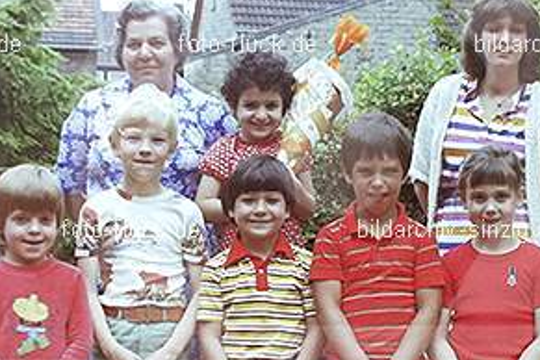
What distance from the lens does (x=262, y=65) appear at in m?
4.03

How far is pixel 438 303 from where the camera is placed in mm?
3656

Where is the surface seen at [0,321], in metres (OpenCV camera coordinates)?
(-0.88, 0.47, 3.69)

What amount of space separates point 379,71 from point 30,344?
410 centimetres

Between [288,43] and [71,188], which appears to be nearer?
[71,188]

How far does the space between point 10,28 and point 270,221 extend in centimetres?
912

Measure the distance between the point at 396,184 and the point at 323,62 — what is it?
909 millimetres

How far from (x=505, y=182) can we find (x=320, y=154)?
2737 millimetres

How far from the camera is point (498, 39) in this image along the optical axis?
12.6ft

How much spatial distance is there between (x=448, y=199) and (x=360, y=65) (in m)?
6.56

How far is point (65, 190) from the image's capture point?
425cm

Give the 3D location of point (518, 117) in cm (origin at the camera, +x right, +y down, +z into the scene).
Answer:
(88, -22, 389)

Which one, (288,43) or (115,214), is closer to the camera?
(115,214)

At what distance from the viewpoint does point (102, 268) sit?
3869 mm

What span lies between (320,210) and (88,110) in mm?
2461

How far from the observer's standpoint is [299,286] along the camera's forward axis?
12.4 ft

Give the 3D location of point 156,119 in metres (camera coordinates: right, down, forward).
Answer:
(-0.39, -0.21, 3.91)

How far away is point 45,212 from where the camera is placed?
375 cm

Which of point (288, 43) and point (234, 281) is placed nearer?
point (234, 281)

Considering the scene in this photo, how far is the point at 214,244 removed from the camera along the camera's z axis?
13.8 ft

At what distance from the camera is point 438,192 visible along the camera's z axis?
3.94 meters
